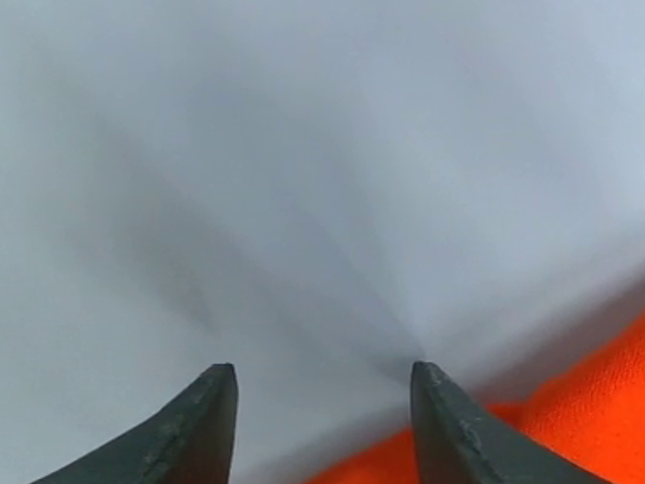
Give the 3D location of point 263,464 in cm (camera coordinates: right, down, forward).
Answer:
(-1.6, 6.0, 17.2)

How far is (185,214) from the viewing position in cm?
15.6

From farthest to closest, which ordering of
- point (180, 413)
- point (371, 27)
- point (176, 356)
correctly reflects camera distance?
point (176, 356)
point (371, 27)
point (180, 413)

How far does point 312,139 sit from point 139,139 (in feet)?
0.137

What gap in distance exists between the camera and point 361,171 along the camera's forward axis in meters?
0.140

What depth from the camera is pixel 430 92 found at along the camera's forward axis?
131 mm

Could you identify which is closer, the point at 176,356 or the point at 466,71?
the point at 466,71

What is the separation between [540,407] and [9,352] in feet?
0.479

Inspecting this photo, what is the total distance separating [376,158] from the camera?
0.453 feet

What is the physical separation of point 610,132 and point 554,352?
4.7cm

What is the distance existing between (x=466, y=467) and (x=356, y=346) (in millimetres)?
66

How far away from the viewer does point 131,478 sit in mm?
81

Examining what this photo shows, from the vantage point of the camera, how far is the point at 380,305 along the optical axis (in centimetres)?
14.8

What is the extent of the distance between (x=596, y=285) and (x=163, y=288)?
3.96 inches

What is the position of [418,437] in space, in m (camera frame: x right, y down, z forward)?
(0.020, 0.040, 0.133)

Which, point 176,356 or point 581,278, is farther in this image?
point 176,356

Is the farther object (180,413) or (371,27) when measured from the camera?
(371,27)

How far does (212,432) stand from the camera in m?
0.114

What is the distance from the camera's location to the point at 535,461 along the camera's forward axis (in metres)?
0.087

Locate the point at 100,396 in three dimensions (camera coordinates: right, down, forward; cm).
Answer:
(-6.2, 4.4, 18.2)

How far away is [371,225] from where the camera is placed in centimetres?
14.3

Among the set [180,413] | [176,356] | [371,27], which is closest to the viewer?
[180,413]

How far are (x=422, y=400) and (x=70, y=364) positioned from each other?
0.345 feet
